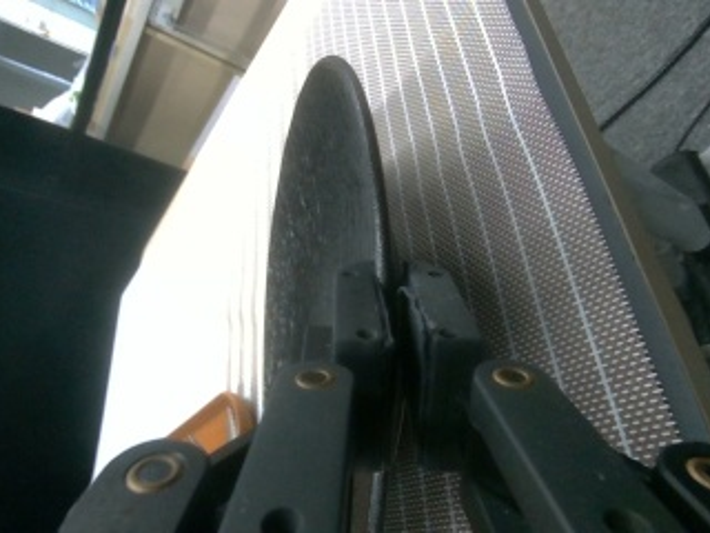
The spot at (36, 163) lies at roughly 135.9 cm from the camera.
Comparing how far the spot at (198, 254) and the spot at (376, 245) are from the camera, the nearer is the spot at (376, 245).
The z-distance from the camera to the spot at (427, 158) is 21.7 cm.
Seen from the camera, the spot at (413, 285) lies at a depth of 9.8 cm.
